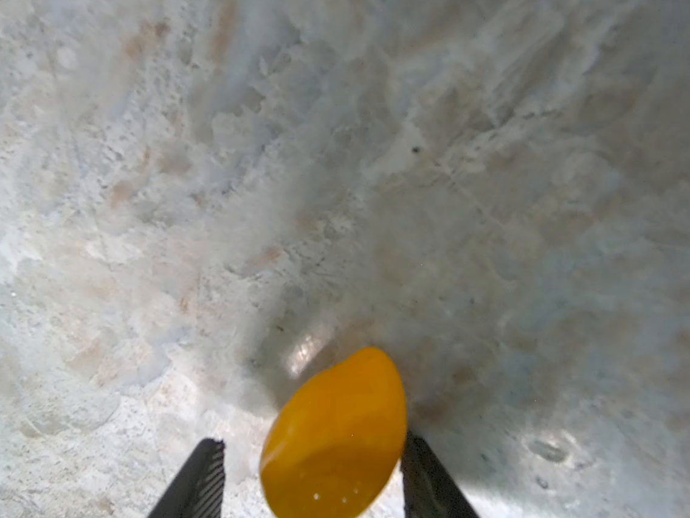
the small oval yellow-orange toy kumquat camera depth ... 3.2 inches.
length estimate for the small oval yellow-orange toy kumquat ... 1.5 inches.
